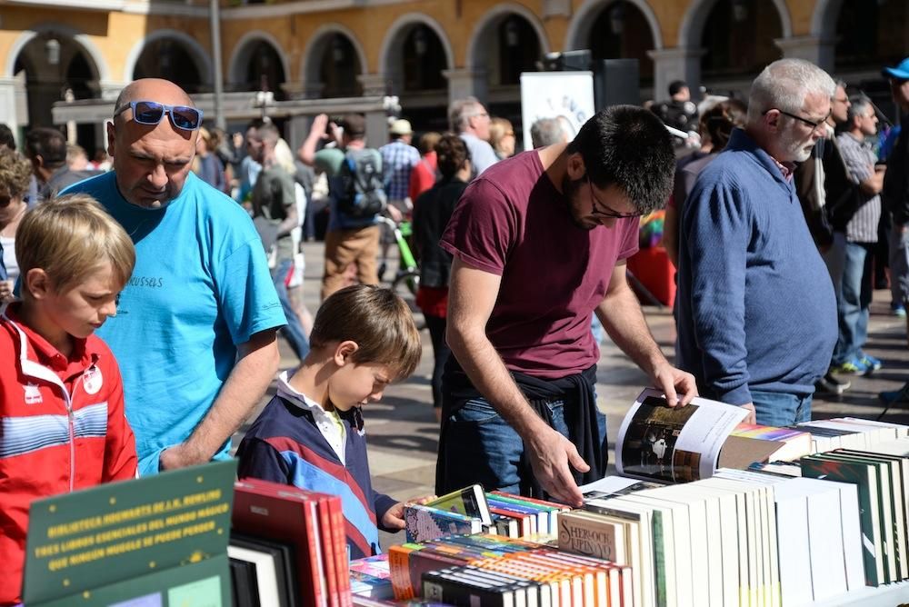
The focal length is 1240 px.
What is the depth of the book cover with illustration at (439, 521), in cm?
262.3
